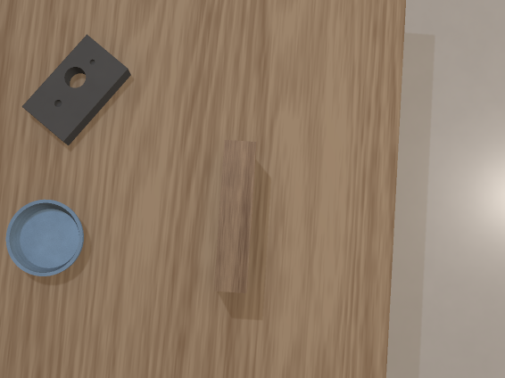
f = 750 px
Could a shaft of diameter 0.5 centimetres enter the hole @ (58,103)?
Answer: yes
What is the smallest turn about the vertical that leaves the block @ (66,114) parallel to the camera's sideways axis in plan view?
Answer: approximately 50°
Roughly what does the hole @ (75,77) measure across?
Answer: approximately 2.5 centimetres
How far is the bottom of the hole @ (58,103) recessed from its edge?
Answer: approximately 0.8 centimetres
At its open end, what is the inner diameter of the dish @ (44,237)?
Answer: approximately 7.9 centimetres
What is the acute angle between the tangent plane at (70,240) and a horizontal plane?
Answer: approximately 0°
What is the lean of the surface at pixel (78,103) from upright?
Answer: approximately 90°
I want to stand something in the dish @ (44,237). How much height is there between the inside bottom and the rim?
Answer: approximately 2.6 centimetres
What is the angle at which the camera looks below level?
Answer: approximately 84°
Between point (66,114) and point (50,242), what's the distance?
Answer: approximately 14.9 centimetres
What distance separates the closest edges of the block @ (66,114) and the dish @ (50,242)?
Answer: approximately 6.8 centimetres
